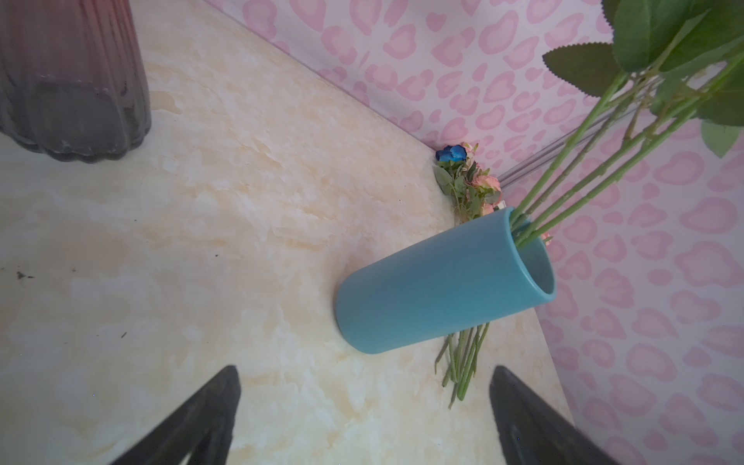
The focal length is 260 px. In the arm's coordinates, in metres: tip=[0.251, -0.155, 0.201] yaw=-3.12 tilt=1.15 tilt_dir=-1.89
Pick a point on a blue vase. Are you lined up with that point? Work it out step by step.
Blue vase: at (461, 279)
Going straight down, the gripper lands at: (222, 401)
Gap right in the image ≈ 0.114 m
Gap up in the image ≈ 0.073 m
Image right, in the arm's axes = (cos(yaw), sin(yaw)) = (cos(-3.12), sin(-3.12)) = (-1.000, -0.022)
Image up, in the arm's axes = (-sin(yaw), cos(yaw)) = (0.022, -1.000)
Move = gap right · image right + gap up · image up = 0.114 · (-1.000, -0.022) + 0.073 · (0.022, -1.000) = (-0.112, -0.076) m
Goal = tip + move = (0.251, -0.155) + (-0.112, -0.076) = (0.139, -0.231) m
Distance to move = √((-0.112)² + (-0.076)²) = 0.135 m
Lined up (within 0.02 m)? 0.135 ≥ 0.02, so no
